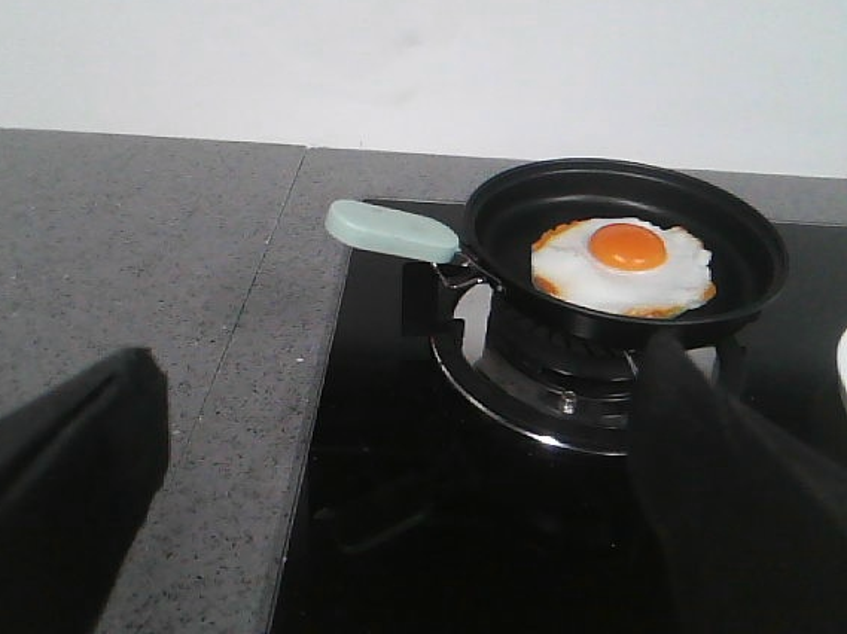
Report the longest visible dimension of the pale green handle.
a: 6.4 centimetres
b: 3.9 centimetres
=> a: 6.4 centimetres
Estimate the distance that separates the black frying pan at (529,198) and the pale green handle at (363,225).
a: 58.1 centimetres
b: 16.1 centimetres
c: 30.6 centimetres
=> b: 16.1 centimetres
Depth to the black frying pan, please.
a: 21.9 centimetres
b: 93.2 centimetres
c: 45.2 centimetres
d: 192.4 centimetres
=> c: 45.2 centimetres
